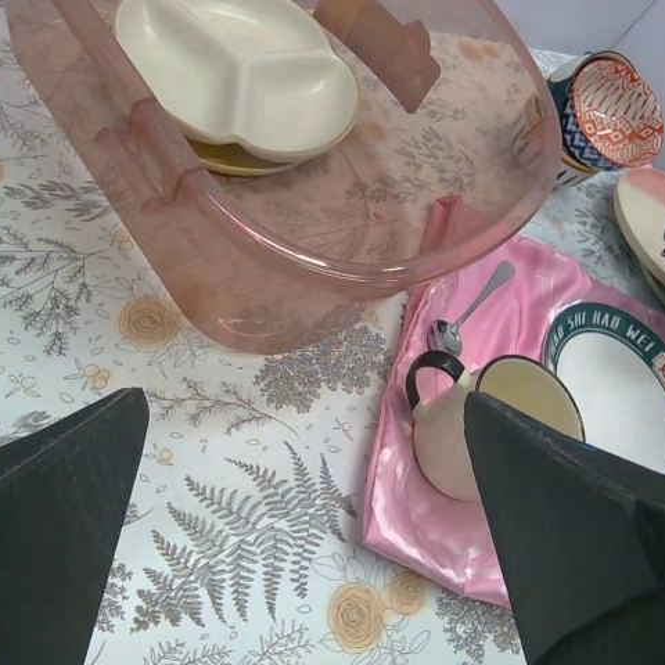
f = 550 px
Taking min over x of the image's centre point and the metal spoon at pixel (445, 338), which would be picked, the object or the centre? The centre.
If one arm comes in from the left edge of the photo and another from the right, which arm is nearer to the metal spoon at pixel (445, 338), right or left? Right.
